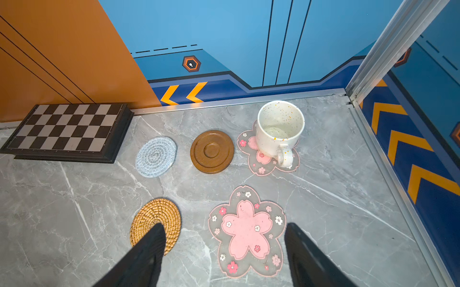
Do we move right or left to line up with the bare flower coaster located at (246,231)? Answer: Right.
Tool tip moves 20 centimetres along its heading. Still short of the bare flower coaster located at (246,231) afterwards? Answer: No.
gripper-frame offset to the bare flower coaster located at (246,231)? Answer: Right by 4.0 centimetres, down by 20.5 centimetres, forward by 14.8 centimetres.
